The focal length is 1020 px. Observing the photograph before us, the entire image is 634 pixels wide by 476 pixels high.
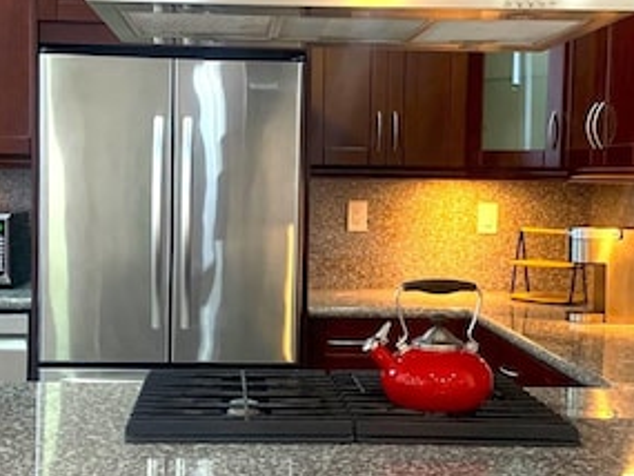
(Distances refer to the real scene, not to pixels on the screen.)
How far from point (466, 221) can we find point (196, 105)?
1280 millimetres

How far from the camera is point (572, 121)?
3.35 m

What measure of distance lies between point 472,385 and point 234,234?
5.47 ft

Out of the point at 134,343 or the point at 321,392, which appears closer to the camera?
the point at 321,392

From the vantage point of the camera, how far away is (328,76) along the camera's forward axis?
3622 millimetres

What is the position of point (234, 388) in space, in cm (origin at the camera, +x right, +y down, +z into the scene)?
(-16, 29, 197)

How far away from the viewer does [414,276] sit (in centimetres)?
396

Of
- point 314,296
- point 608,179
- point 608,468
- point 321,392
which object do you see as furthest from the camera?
point 314,296

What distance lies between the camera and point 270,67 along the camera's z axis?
325cm

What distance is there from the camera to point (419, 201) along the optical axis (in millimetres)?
3976

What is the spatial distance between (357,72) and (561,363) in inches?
58.5

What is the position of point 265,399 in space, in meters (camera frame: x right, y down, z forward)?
(-0.09, 0.30, 1.86)

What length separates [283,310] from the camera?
3284mm

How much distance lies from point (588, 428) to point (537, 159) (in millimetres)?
1877

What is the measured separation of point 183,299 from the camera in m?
3.26

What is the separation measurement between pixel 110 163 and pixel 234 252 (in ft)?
1.59

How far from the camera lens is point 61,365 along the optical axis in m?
3.24

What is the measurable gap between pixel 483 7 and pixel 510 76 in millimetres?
1842

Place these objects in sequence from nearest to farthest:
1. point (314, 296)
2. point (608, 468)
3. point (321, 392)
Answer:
point (608, 468)
point (321, 392)
point (314, 296)

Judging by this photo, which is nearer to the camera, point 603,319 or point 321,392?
point 321,392

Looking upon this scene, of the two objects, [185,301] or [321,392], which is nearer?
[321,392]

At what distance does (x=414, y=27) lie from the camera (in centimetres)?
217

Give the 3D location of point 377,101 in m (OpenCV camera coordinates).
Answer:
(0.21, -0.48, 3.63)
